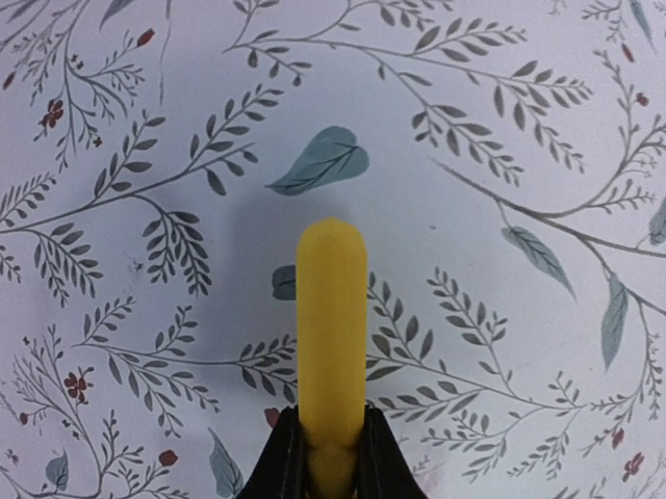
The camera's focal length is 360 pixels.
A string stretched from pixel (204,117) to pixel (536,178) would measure 11.7 centimeters.
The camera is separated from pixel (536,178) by 10.9 centimeters.
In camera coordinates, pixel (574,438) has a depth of 10.9 centimeters.
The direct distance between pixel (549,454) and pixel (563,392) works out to 3.0 centimeters.
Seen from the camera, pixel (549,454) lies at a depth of 11.0 centimeters.
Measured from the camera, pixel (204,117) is 11.0 centimeters away.
